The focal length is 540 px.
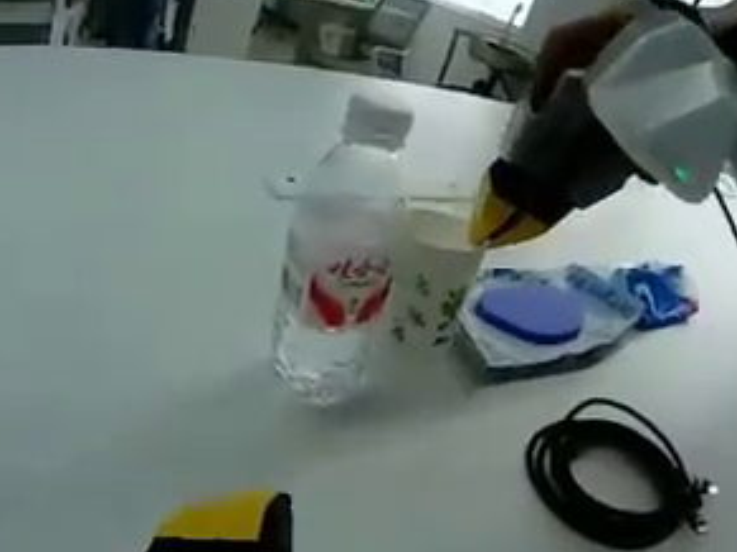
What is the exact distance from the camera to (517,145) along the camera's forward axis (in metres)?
0.275

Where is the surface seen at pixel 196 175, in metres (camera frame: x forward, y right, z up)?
(0.528, -0.183, 0.099)

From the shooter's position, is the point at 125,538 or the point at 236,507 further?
the point at 125,538

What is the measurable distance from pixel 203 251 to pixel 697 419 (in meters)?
0.428

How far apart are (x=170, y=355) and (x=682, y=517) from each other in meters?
0.331

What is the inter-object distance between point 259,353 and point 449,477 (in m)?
0.141

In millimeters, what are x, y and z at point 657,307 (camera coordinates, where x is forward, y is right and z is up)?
(505, 304, -36)

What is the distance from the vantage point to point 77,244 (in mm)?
380

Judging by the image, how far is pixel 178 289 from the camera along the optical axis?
37.2 centimetres

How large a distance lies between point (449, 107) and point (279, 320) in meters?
0.932

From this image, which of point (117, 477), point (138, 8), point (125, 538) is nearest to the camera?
point (125, 538)

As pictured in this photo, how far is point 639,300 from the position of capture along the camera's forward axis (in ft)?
1.525

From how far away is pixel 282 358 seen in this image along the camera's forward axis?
1.012 feet

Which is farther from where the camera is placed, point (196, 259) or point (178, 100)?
point (178, 100)

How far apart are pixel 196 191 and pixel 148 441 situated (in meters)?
0.296

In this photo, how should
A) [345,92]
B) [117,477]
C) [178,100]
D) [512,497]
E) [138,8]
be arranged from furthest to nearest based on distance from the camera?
[138,8], [345,92], [178,100], [512,497], [117,477]

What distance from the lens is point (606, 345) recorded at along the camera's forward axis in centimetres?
43.9

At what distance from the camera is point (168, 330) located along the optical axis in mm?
334

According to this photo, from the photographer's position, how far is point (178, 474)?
247mm

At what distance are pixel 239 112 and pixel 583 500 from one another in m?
0.655

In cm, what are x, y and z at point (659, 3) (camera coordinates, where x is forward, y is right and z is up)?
(21.3, 13.8, 14.0)

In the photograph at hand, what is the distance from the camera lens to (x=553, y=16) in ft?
9.604

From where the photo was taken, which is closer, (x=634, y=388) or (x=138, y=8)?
(x=634, y=388)
